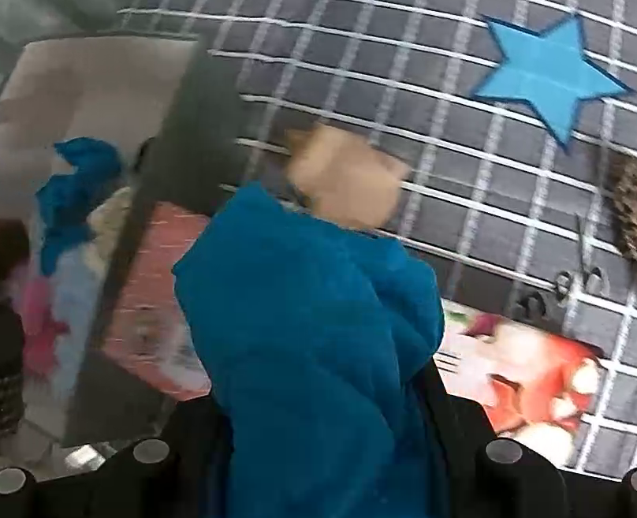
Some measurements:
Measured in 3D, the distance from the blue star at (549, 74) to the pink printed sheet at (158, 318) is 32.6 centimeters.
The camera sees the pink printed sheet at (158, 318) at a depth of 20.3 centimeters.
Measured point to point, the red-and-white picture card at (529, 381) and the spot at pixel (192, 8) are 43.4 centimeters apart.
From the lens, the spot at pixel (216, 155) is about 35.3 centimeters away.
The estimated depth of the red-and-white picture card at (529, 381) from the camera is 23.8 centimeters.
